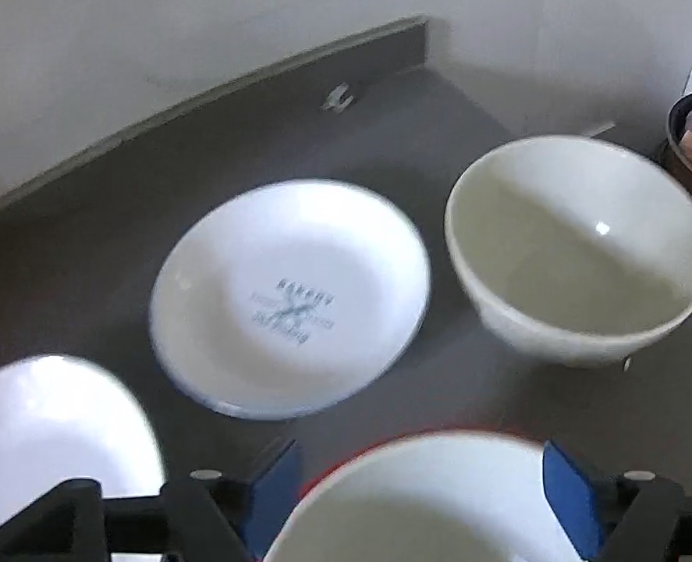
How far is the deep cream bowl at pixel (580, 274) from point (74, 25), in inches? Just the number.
15.5
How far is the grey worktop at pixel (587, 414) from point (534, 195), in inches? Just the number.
5.4
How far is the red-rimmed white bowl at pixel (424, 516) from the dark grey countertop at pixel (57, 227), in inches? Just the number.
14.5
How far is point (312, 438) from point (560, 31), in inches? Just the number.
21.4
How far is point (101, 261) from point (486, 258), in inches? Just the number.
11.1
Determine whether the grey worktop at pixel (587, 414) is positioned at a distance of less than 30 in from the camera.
Yes.
